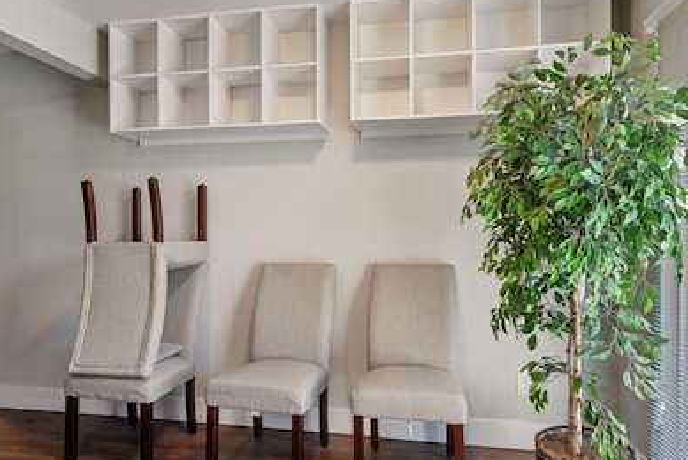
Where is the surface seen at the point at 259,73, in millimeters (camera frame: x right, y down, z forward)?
(-464, -840, 2742)

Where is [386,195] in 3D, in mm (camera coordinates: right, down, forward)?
(229, -189, 2857)

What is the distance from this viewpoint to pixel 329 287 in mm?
2744

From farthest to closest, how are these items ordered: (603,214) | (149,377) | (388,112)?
(388,112) → (149,377) → (603,214)

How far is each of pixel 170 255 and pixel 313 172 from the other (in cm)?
92

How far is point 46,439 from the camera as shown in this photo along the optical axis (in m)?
2.74

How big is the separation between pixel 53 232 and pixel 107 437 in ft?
4.40

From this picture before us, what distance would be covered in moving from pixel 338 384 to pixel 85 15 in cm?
249

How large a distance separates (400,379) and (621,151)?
4.20 feet

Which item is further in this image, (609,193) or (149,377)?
(149,377)

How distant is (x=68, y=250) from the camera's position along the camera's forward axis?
3.19 metres

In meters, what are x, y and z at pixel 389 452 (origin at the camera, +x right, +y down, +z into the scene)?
(0.23, 1.16, 2.66)

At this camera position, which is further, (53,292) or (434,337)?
(53,292)

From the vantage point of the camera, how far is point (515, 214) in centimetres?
187

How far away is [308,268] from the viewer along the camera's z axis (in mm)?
2804

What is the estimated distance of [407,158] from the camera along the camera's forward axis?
2.84m

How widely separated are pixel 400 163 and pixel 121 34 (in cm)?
173

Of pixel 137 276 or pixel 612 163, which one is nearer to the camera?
pixel 612 163

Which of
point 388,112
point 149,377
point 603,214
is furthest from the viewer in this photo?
point 388,112

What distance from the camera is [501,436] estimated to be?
275 cm

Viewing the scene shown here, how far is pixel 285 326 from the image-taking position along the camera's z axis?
272 cm

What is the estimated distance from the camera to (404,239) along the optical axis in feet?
9.32

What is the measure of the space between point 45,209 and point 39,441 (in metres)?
1.42
